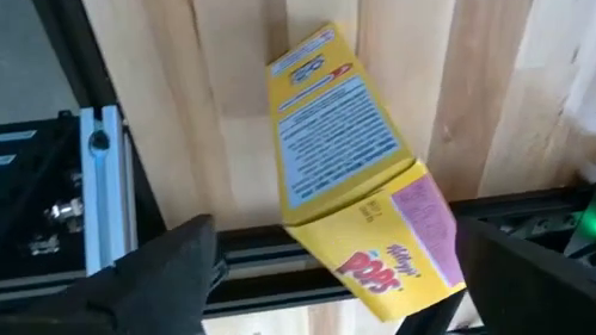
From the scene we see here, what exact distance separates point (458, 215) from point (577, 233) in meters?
0.10

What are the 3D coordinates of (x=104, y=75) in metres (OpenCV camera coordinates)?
(-0.097, -0.046, 0.194)

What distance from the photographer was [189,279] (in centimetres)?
8.4

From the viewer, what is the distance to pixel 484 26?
0.670 ft

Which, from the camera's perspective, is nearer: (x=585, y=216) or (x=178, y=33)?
(x=178, y=33)

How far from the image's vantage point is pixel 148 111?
0.692 feet

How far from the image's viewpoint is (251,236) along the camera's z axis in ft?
0.88

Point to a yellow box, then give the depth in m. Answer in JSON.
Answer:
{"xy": [357, 192], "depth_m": 0.107}

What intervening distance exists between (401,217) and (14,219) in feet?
0.91

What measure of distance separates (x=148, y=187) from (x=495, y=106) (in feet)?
0.72

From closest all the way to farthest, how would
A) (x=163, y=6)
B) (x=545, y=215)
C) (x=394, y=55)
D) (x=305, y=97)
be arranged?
1. (x=305, y=97)
2. (x=163, y=6)
3. (x=394, y=55)
4. (x=545, y=215)

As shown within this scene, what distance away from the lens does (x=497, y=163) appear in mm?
264

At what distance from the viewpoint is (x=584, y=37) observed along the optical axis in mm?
214

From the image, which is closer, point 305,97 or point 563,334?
point 563,334

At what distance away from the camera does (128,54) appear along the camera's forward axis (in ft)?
0.63

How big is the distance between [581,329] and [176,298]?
73 millimetres

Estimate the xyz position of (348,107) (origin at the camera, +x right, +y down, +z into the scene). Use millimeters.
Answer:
(17, -21, 133)

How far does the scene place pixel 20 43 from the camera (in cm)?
78.9
